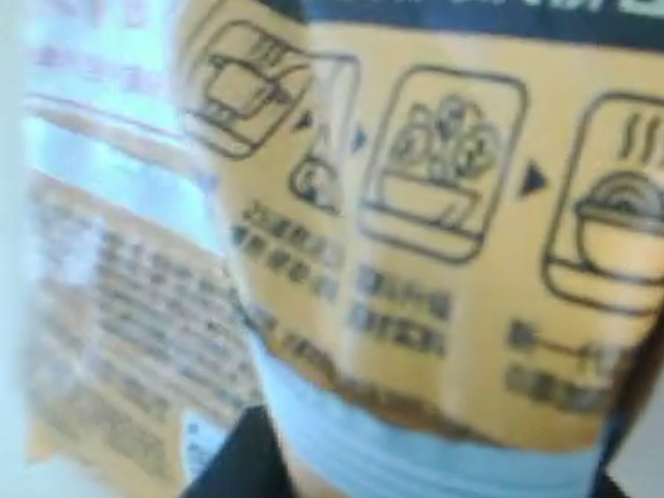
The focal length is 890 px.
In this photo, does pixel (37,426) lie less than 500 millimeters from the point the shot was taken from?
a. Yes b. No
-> a
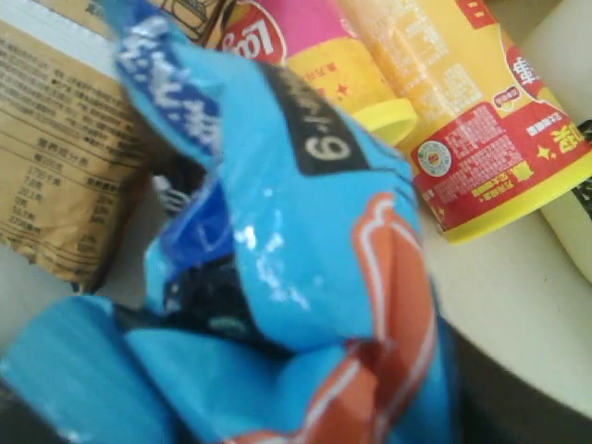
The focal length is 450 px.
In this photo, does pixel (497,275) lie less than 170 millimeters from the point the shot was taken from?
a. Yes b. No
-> b
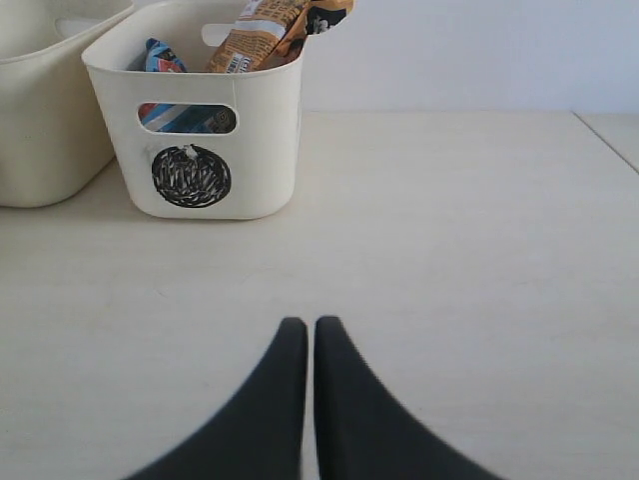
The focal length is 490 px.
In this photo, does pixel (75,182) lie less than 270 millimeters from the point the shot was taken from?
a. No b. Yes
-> a
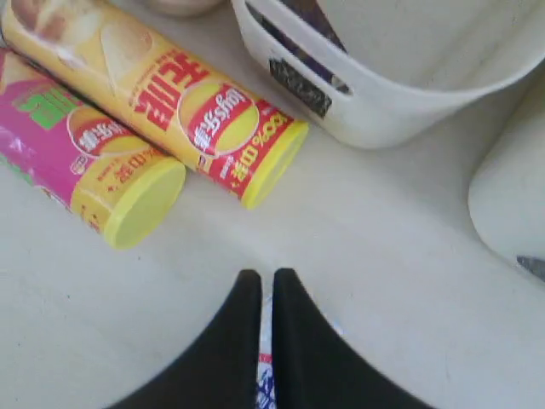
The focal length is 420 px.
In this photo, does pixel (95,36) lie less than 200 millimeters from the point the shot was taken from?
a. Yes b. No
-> b
